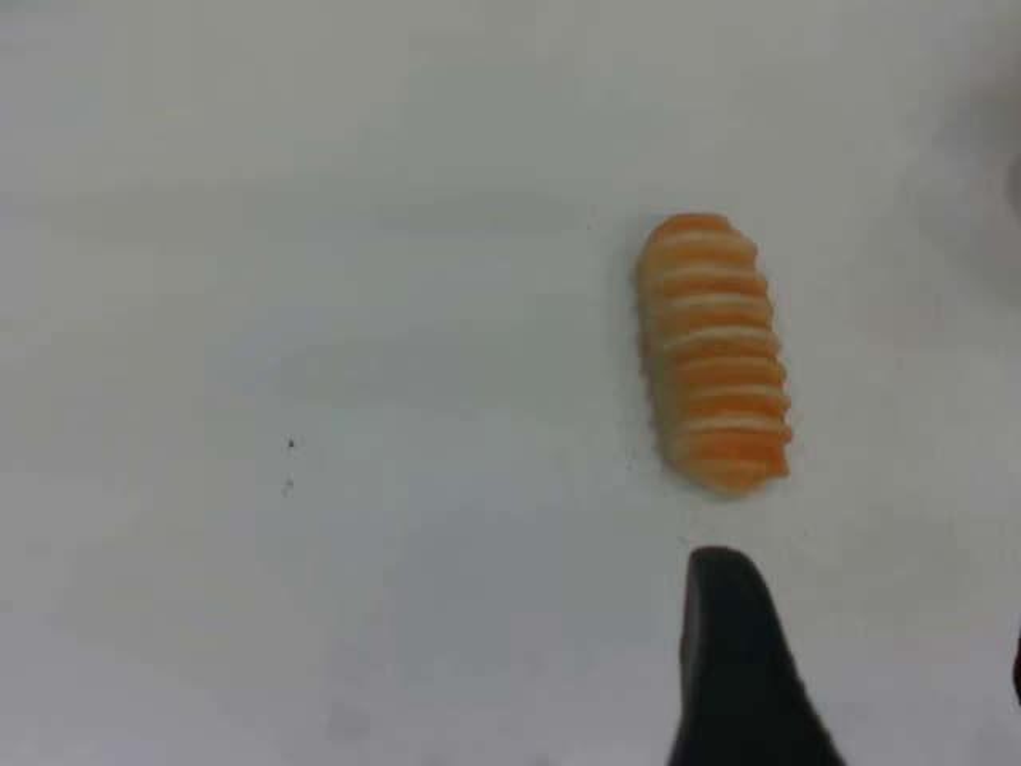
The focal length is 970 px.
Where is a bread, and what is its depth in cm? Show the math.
Position in the image: (713, 351)
Edges: (686, 214), (737, 497)
Span in pixels = sqrt((737 - 686)**2 + (497 - 214)**2) = 288 px
Actual span ~ 14.7 cm
Depth = focal length * actual span / span in pixels = 970 * 14.7 / 288 = 49.5 cm
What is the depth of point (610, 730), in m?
0.434
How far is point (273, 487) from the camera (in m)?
0.467
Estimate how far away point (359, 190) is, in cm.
53.5
